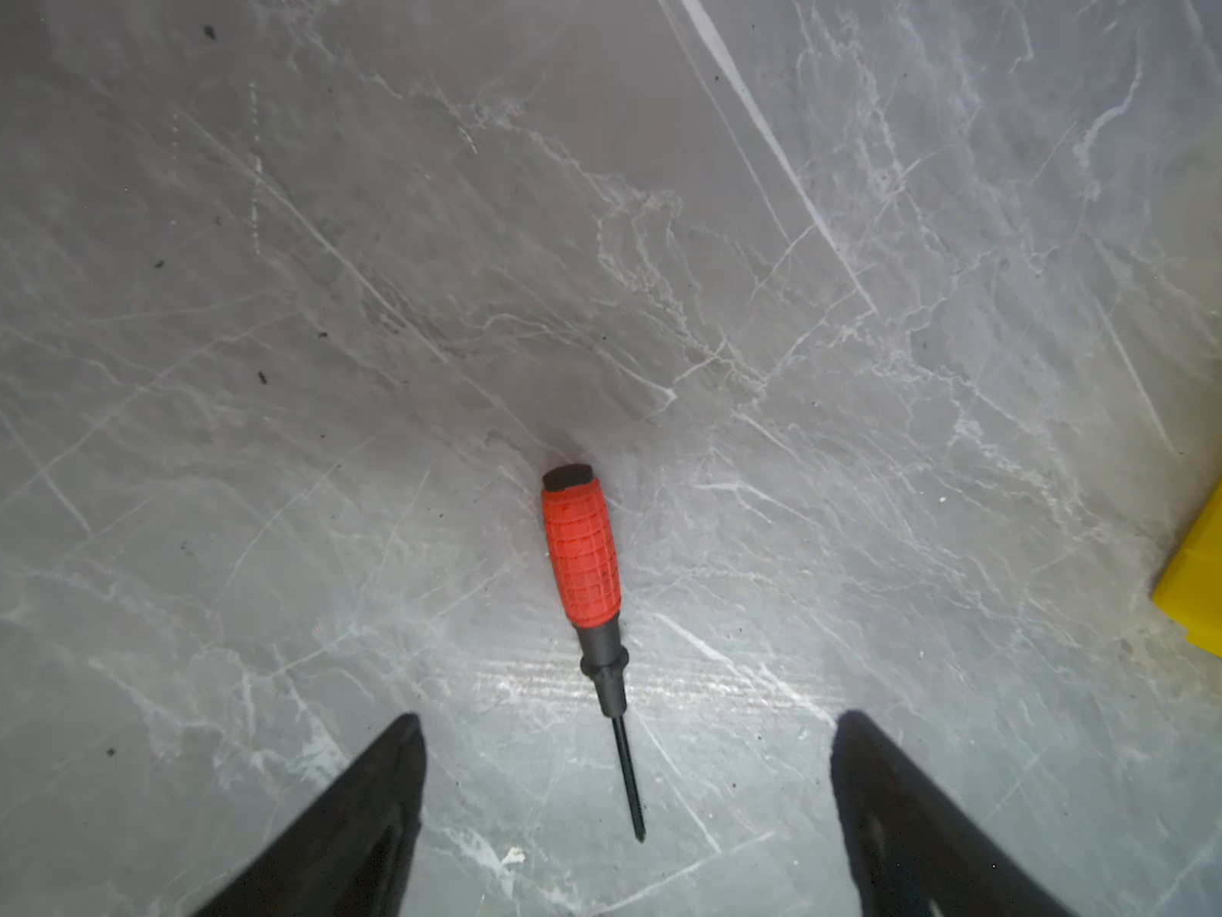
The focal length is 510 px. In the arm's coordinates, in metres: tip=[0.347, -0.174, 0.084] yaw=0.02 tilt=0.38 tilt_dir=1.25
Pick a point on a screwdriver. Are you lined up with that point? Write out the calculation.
Screwdriver: at (577, 517)
Where the gripper would land: (604, 617)
Error right in the image ≈ -0.007 m
Error up in the image ≈ 0.028 m
Image right, in the arm's axes = (cos(yaw), sin(yaw)) = (cos(0.02), sin(0.02)) = (1.000, 0.020)
Image up, in the arm's axes = (-sin(yaw), cos(yaw)) = (-0.020, 1.000)
Move = error right × image right + error up × image up = -0.007 × (1.000, 0.020) + 0.028 × (-0.020, 1.000) = (-0.008, 0.028) m
New position = tip + move = (0.347, -0.174) + (-0.008, 0.028) = (0.339, -0.146) m
Distance to move = √((-0.008)² + 0.028²) = 0.029 m
Lined up (within 0.02 m)? 0.029 ≥ 0.02, so no
